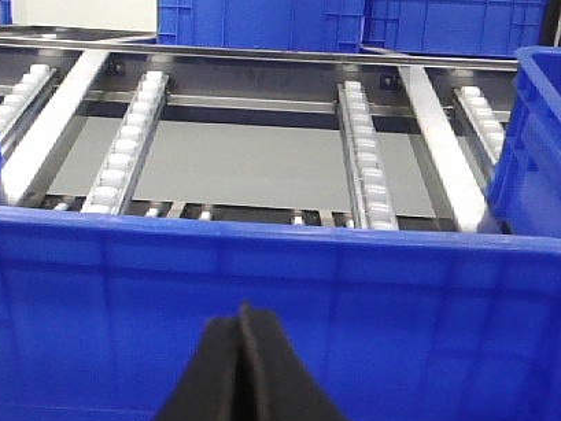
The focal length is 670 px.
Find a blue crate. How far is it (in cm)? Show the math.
Location: (218, 7)
Opposite edges: (158, 4), (362, 13)
Span in the image = √((362 − 158)² + (13 − 4)²) = 204 px
Physical span ≈ 40.0 cm
Depth = focal length × physical span ÷ span in the image = 670 × 40.0 ÷ 204 = 131.4 cm
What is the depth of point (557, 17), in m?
1.604
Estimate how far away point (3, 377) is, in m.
0.456
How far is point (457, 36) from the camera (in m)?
1.593
